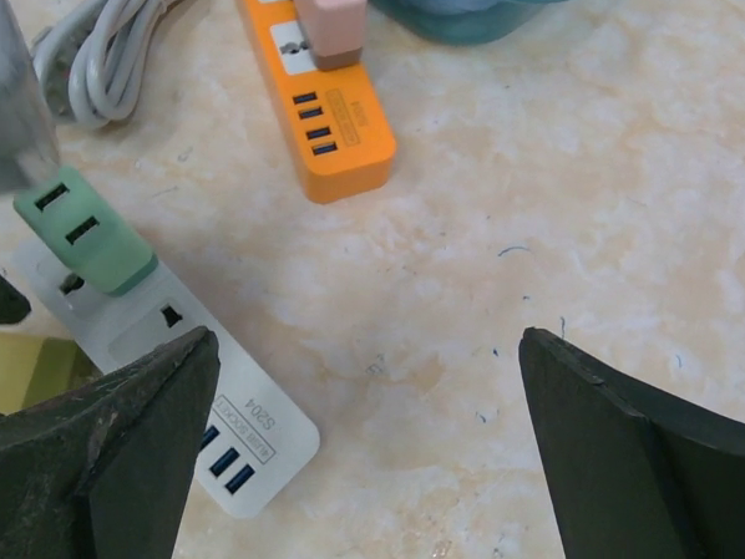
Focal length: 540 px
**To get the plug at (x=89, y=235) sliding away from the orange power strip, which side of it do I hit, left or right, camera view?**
right

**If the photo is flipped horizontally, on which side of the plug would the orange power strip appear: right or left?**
left

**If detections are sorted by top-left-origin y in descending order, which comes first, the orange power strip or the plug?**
the plug

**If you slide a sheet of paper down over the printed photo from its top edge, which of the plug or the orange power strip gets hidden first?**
the orange power strip

